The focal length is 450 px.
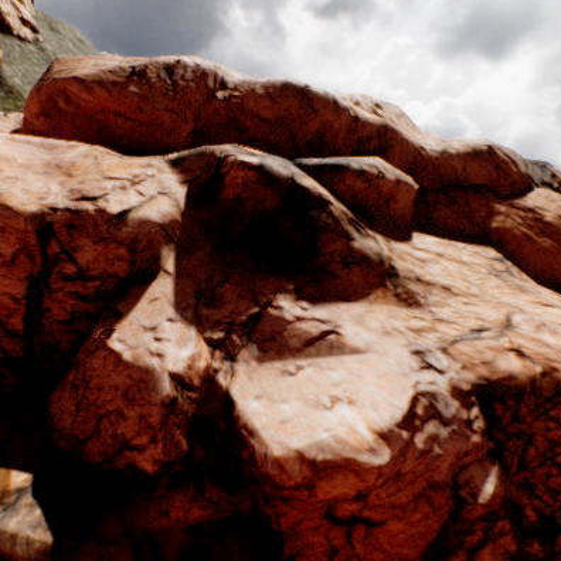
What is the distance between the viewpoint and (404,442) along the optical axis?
1267 centimetres

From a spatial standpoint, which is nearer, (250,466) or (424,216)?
(250,466)

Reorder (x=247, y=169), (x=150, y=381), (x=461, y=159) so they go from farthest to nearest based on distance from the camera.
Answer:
(x=461, y=159)
(x=247, y=169)
(x=150, y=381)

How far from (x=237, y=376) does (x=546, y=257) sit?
2002 centimetres

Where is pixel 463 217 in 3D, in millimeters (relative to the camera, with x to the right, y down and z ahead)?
(9916, -3514, 26901)

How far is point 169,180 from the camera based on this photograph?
19.9m

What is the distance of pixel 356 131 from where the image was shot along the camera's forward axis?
25499 mm

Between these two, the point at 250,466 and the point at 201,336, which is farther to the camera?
the point at 201,336

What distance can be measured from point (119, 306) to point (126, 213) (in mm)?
3744

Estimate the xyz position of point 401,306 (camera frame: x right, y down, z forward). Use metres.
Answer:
(4.55, 1.01, 18.53)

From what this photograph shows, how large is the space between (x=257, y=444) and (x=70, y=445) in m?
5.99

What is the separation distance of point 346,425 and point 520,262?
18.3 m

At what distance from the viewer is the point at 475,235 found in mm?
26548

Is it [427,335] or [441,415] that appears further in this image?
[427,335]

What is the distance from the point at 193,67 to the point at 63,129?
829cm

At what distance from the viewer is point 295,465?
1190 centimetres

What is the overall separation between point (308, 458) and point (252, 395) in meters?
2.96

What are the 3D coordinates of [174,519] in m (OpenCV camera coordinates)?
(-3.06, 6.81, 12.67)

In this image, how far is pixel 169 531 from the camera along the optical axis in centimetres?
1280

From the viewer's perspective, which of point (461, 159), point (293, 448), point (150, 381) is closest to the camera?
point (293, 448)

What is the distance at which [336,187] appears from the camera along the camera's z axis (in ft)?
71.5

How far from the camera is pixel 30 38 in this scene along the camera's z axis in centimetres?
6885

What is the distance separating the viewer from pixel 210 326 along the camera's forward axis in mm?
15747
